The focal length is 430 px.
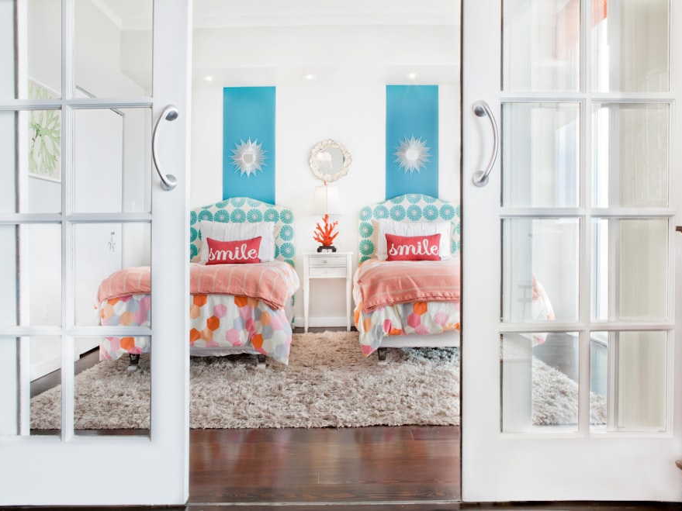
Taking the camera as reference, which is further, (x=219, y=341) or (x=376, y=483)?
(x=219, y=341)

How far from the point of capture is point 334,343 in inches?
134

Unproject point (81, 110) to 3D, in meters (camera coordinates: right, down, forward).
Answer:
(-0.76, -0.42, 1.25)

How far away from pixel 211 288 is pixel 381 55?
2709 mm

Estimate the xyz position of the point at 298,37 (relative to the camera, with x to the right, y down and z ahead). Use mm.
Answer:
(-393, -1999, 3969)

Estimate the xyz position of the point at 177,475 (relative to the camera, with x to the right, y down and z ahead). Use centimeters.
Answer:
(-46, 62, 122)

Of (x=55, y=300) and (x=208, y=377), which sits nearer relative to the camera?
(x=55, y=300)

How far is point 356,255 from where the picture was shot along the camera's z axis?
4.49 metres

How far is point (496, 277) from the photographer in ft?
4.08

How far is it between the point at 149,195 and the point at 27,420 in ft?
2.47

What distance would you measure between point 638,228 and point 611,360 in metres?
0.40

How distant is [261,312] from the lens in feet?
8.55

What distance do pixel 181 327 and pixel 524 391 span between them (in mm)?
1014

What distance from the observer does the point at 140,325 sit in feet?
4.04

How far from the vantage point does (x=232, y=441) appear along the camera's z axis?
1714 millimetres

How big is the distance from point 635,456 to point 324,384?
1443 millimetres

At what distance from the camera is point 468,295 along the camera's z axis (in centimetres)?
124

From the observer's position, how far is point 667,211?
4.18 ft

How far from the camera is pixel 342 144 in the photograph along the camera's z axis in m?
4.50

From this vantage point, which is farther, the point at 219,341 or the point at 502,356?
the point at 219,341

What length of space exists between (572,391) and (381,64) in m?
3.47
